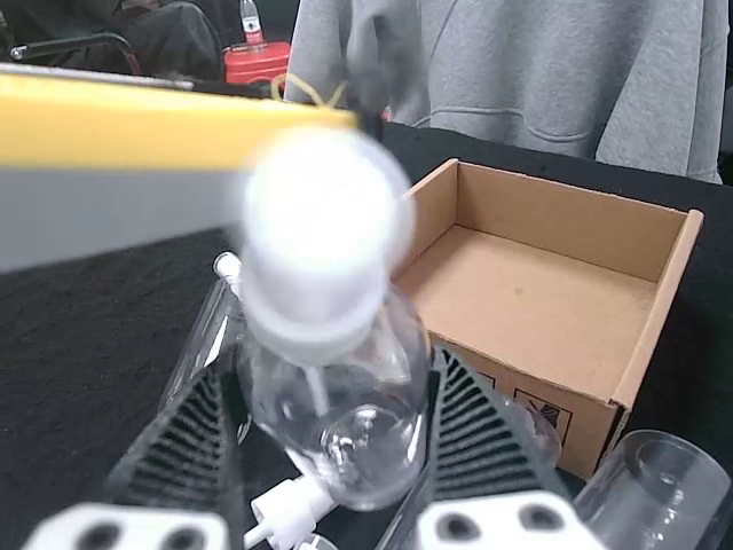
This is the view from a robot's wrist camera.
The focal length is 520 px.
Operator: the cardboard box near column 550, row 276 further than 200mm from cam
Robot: Yes
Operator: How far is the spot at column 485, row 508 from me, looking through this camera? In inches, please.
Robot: 3.1in
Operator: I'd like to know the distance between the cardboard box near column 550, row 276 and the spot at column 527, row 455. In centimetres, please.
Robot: 26.3cm
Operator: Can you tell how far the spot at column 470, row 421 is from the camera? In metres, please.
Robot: 0.099m
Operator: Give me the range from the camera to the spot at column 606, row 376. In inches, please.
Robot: 10.5in
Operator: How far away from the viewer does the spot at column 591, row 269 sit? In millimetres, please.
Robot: 335mm
